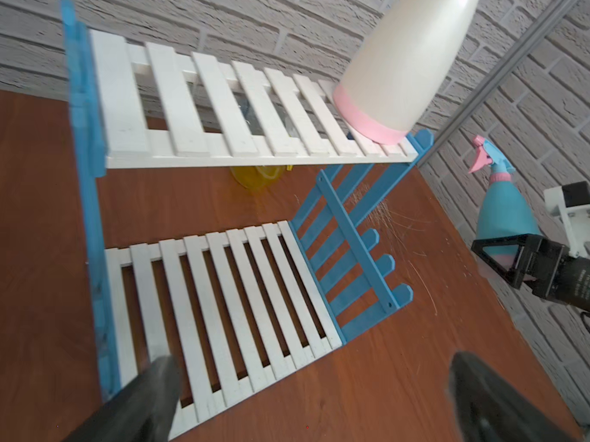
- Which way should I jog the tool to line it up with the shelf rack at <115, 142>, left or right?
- Left!
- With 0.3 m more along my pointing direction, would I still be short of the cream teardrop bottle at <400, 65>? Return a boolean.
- False
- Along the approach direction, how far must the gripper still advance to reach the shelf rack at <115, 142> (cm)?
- Roughly 8.0 cm.
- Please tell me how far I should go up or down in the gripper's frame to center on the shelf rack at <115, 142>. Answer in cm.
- It's 4.7 cm up in the gripper's frame.
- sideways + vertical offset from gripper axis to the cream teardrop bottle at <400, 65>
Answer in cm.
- You'd move 6.8 cm right and 7.3 cm up.
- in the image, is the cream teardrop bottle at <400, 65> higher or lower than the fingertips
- In the image, the cream teardrop bottle at <400, 65> appears higher than the fingertips.
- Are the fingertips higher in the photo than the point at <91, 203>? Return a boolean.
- False.
